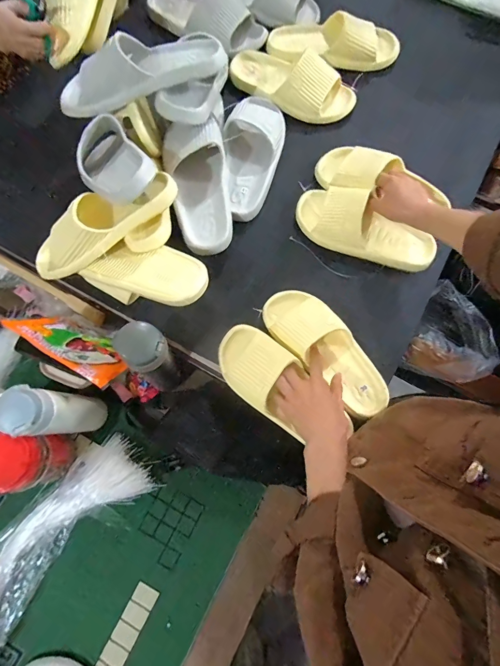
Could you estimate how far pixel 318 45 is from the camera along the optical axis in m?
0.718

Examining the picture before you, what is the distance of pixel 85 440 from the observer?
64.1cm

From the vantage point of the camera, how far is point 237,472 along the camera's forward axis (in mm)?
630

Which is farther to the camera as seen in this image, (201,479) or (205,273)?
(201,479)

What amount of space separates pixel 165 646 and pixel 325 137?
0.991 metres

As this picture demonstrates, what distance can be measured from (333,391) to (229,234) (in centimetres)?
32.4

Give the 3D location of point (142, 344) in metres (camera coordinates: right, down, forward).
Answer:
(-0.150, 0.016, 0.468)

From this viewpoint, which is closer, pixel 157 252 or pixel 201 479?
pixel 157 252

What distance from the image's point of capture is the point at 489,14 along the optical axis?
0.764 m

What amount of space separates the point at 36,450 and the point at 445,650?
580 millimetres

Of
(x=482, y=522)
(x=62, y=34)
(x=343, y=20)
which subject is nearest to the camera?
(x=482, y=522)

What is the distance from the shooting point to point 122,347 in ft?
1.517

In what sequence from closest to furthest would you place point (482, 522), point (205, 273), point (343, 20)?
1. point (482, 522)
2. point (205, 273)
3. point (343, 20)

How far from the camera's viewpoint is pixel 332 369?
0.548 metres

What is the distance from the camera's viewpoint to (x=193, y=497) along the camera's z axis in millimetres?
620

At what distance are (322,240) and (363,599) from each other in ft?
1.695

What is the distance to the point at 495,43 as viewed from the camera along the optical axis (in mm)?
828

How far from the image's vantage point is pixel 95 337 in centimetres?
56.6

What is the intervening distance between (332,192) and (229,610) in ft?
2.495

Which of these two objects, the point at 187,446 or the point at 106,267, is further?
the point at 187,446

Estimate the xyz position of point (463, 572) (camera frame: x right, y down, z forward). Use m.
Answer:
(0.131, 0.147, 0.206)

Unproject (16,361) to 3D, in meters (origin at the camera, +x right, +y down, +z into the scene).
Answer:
(-0.472, 0.058, 0.679)

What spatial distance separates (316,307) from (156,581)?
549mm
